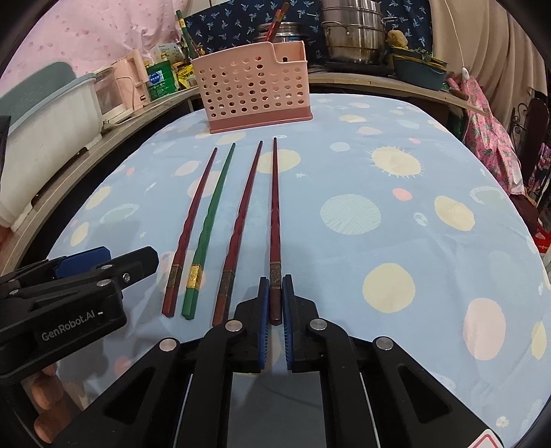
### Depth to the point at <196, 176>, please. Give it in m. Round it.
Approximately 0.24 meters

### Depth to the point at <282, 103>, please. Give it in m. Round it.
Approximately 0.30 meters

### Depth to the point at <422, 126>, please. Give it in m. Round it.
Approximately 0.28 meters

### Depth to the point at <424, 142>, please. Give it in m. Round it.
Approximately 0.24 meters

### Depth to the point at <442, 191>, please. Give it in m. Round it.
Approximately 0.16 meters

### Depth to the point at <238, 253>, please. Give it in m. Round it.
Approximately 0.15 meters

